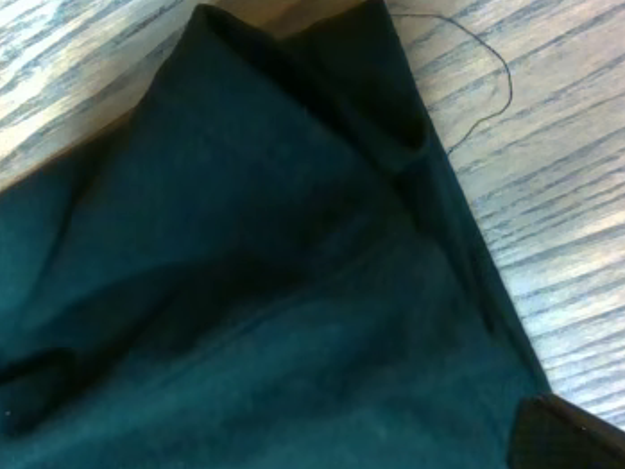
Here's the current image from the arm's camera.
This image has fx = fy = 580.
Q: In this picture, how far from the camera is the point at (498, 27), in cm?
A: 14.4
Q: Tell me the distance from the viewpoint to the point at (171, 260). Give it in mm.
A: 163
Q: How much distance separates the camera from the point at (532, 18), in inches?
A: 5.7
